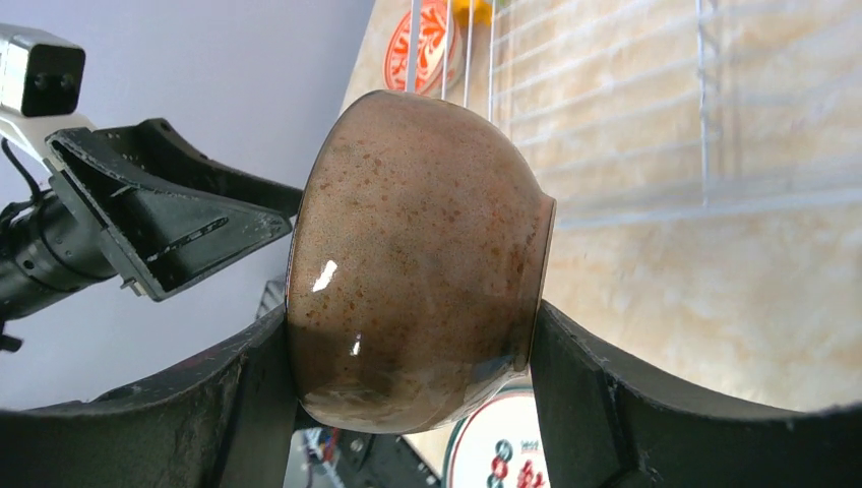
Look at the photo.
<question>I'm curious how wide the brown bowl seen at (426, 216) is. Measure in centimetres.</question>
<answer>Approximately 7.0 cm.</answer>
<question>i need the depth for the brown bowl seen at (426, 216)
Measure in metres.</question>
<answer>Somewhere near 0.114 m.</answer>
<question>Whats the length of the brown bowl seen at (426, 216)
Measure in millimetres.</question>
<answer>around 101 mm</answer>
